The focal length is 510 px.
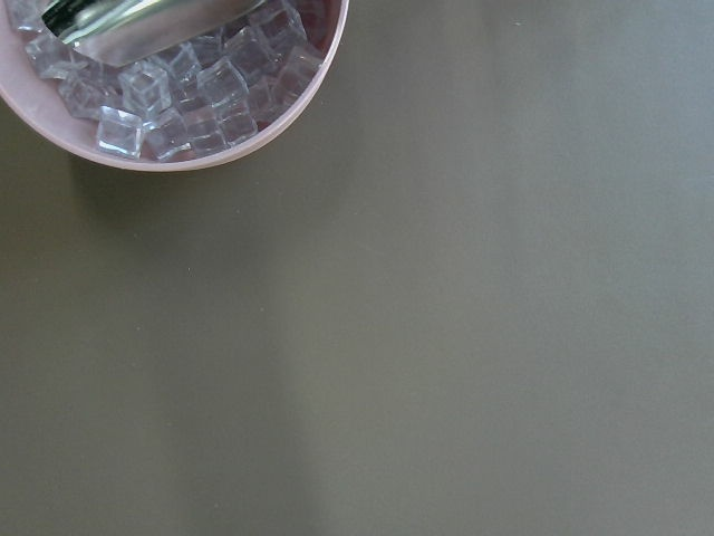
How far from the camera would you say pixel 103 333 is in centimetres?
32.6

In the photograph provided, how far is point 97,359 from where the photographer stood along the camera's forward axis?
326 millimetres

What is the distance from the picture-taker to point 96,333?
32.6 cm
